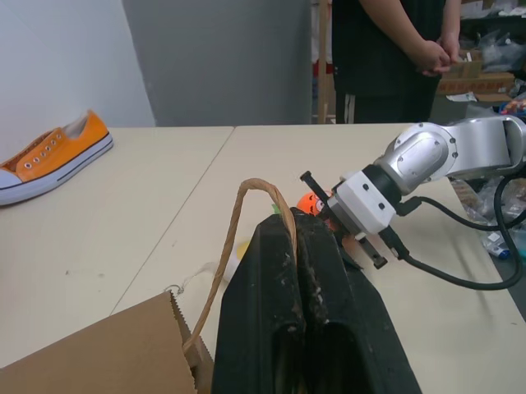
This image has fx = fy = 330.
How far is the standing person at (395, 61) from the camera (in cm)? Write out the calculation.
Real span: about 32.6 cm
Endpoints: (333, 61), (456, 61)
Apparent span = 456 - 333 = 123 px
Depth = focal length * real span / apparent span = 330 * 32.6 / 123 = 87.5 cm
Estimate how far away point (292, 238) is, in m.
0.07
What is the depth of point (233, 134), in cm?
67.5
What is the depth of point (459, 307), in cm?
29.6
